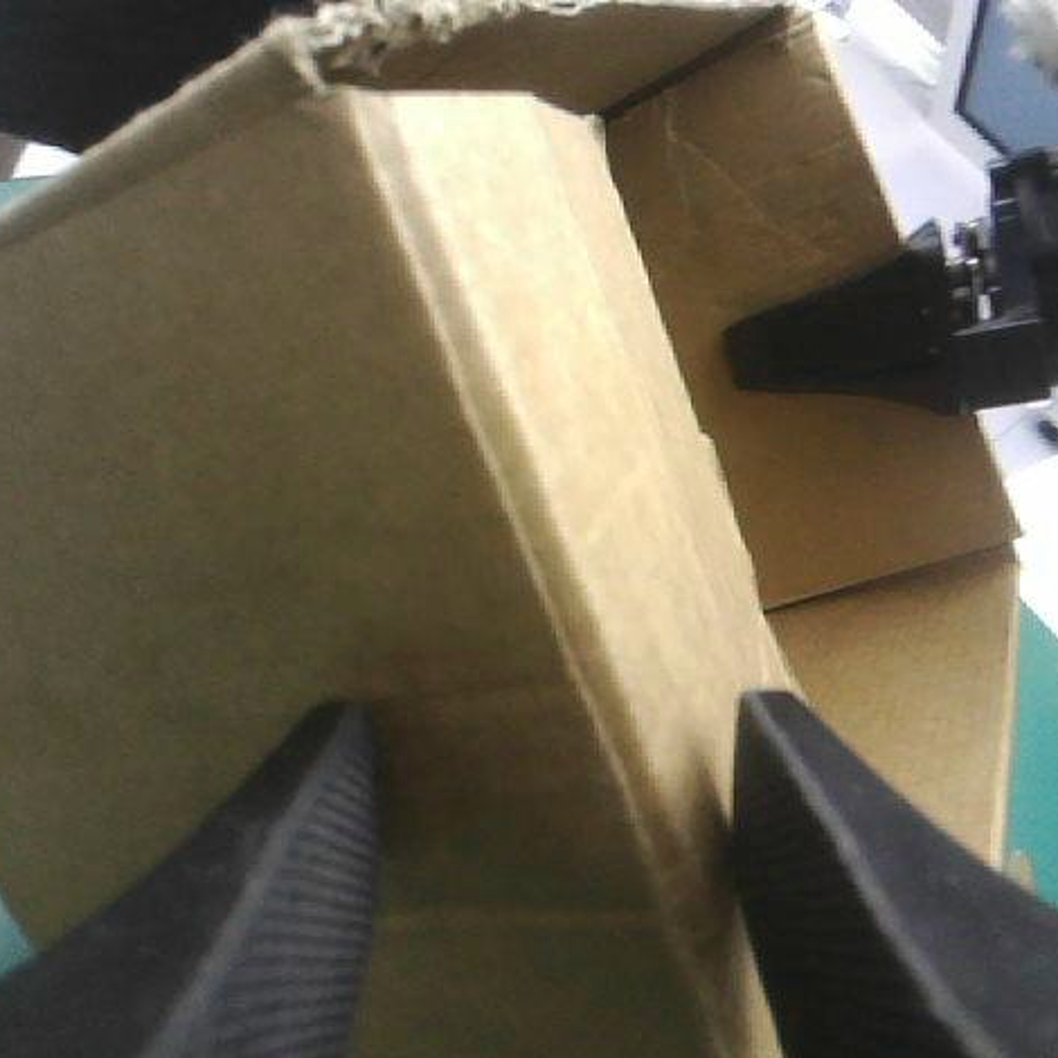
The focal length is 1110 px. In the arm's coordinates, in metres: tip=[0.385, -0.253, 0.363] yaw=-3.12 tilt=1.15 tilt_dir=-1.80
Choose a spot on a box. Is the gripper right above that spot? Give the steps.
Box: pixel (298, 410)
Going straight down, the gripper lands at: (557, 777)
Offset right in the picture ≈ -0.039 m
Offset up in the picture ≈ 0.019 m
Picture right, in the arm's axes = (cos(yaw), sin(yaw)) = (cos(-3.12), sin(-3.12)) = (-1.000, -0.022)
Picture up, in the arm's axes = (-sin(yaw), cos(yaw)) = (0.022, -1.000)
Move = offset right × picture right + offset up × picture up = -0.039 × (-1.000, -0.022) + 0.019 × (0.022, -1.000) = (0.039, -0.018) m
Target = tip + move = (0.385, -0.253) + (0.039, -0.018) = (0.424, -0.271) m
Distance to move = √(0.039² + (-0.018)²) = 0.043 m
Lined up (within 0.02 m)? 0.043 ≥ 0.02, so no
